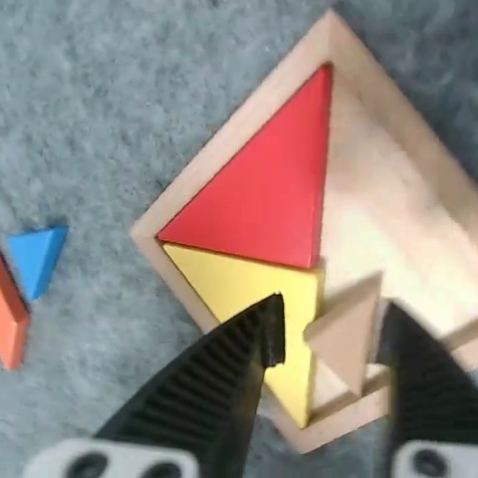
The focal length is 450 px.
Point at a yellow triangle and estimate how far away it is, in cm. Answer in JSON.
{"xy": [228, 283], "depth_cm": 18.9}
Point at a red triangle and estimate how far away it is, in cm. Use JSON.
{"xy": [257, 211], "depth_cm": 17.3}
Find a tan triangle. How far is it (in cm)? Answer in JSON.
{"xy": [340, 336], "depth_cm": 17.4}
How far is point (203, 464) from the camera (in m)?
0.07
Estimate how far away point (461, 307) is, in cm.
15.8
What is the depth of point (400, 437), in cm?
7.8
